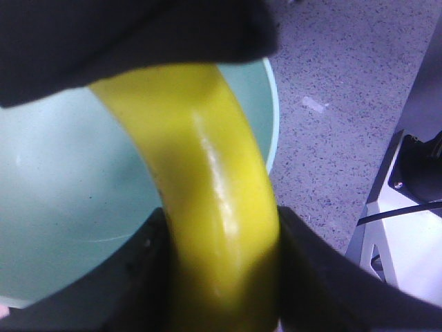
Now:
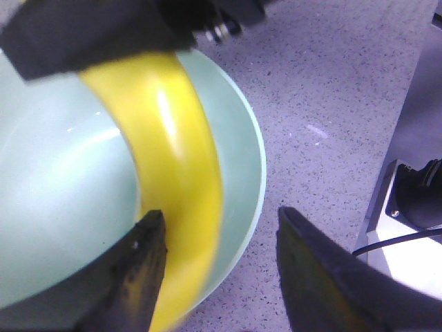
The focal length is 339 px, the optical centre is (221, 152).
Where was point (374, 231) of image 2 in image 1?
[375, 202]
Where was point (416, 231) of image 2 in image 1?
[417, 203]
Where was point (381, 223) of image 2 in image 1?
[383, 194]
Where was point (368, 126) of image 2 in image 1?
[381, 89]
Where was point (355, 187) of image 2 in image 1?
[364, 152]
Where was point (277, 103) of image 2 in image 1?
[285, 58]
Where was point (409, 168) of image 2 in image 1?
[416, 139]
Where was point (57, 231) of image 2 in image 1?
[40, 182]
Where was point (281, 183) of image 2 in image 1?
[286, 144]
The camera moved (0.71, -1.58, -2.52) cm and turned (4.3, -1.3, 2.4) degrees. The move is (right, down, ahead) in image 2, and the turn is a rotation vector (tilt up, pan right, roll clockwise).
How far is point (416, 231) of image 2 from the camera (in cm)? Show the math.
Same point in image 1: (417, 203)
Lens distortion: small
Corrected for the turn = (417, 203) rotated by (-4.3, 1.3, -2.4) degrees = (433, 222)
Disparity in x = 433 - 416 = 17 px
Pixels from centre = 433 - 221 = 212 px
Depth = (focal length · move right - pixels from centre · move ahead) / disparity = (339 · 0.71 - 212 · (-2.52)) / 17 = (240.69 - (-534.24)) / 17 = 774.93 / 17 = 45.6 cm
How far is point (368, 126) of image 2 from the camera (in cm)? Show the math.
Same point in image 1: (381, 89)
Lens distortion: small
Corrected for the turn = (381, 89) rotated by (-4.3, 1.3, -2.4) degrees = (386, 108)
Disparity in x = 386 - 368 = 18 px
Pixels from centre = 386 - 221 = 165 px
Depth = (focal length · move right - pixels from centre · move ahead) / disparity = (339 · 0.71 - 165 · (-2.52)) / 18 = (240.69 - (-415.8)) / 18 = 656.49 / 18 = 36.5 cm
